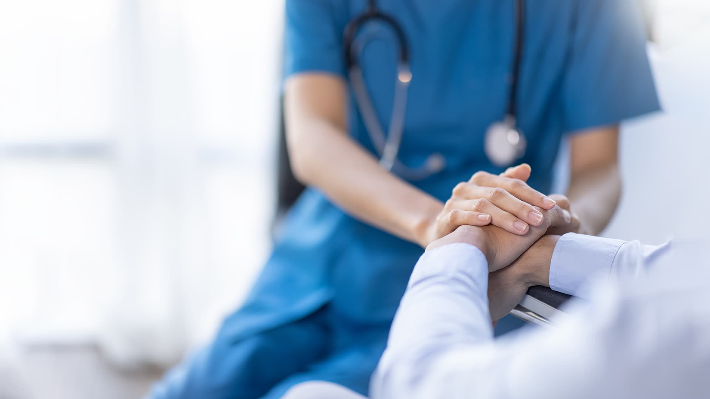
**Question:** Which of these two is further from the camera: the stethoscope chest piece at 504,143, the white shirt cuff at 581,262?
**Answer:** The stethoscope chest piece is further away.

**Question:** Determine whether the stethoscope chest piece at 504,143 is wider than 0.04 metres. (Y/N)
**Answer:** Y

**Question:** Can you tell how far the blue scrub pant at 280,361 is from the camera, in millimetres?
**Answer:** The camera is 1006 millimetres from the blue scrub pant at 280,361.

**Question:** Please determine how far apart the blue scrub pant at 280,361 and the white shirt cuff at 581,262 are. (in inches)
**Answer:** 16.5 inches or so.

